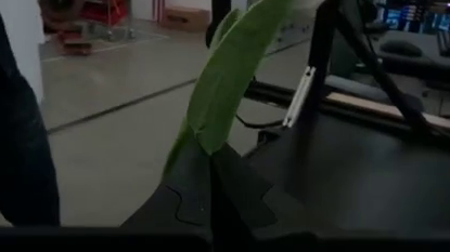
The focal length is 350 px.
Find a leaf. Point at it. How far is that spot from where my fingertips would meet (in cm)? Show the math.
Where the fingertips would meet: pixel (208, 154), depth ≈ 10.9 cm
Leaf: pixel (222, 82), depth ≈ 9.8 cm
Ahead = object depth − fingertip depth = 9.8 − 10.9 = -1.1 cm
Right of the fingertips ≈ 0.3 cm
Down from the fingertips ≈ -2.2 cm
Straight-line distance = √(ahead² + right² + down²) = √((-1.1)² + 0.3² + (-2.2)²) = 2.5 cm
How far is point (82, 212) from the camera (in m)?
1.808
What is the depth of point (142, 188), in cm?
200.1
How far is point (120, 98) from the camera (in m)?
3.170
